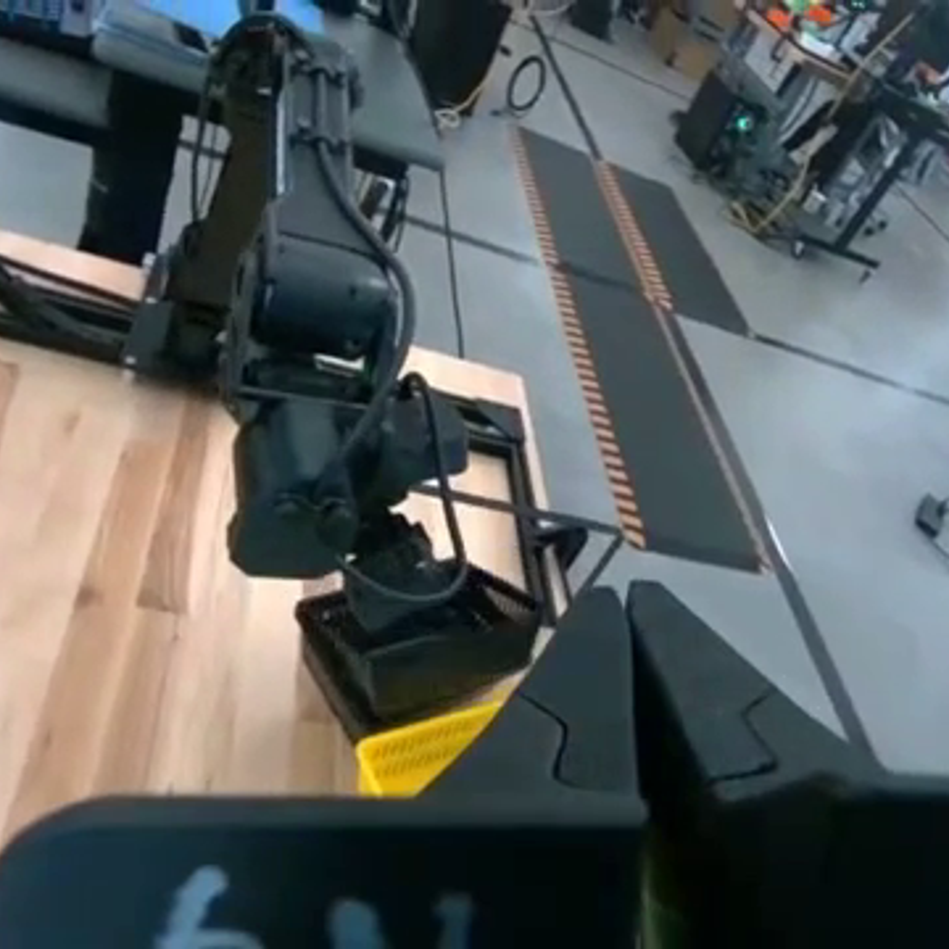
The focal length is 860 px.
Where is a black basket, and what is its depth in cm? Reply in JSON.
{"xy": [399, 673], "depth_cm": 63.7}
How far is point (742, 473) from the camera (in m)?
3.012
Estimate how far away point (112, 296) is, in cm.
92.8
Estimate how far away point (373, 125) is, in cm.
121.4
